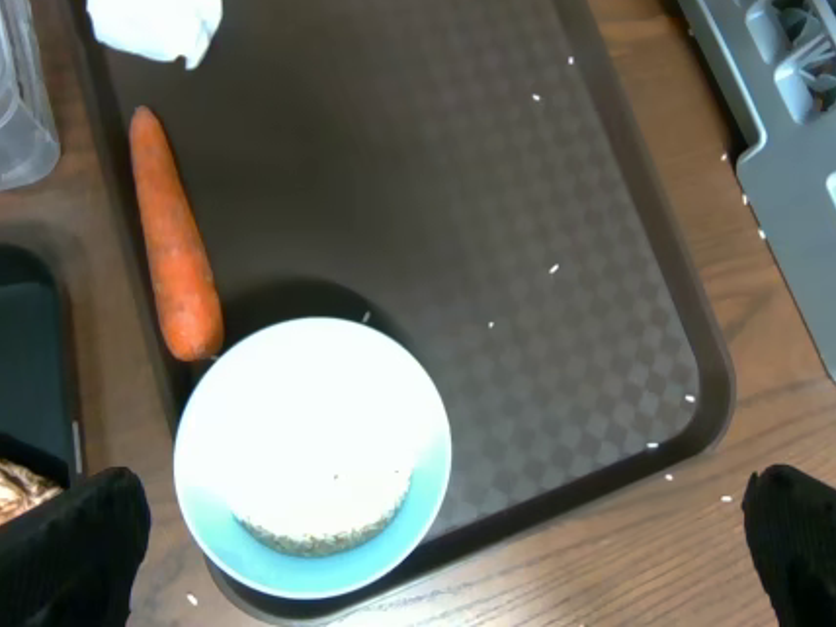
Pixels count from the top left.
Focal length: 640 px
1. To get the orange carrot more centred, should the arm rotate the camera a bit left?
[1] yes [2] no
1
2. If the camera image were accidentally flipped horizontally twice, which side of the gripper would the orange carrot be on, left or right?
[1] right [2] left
2
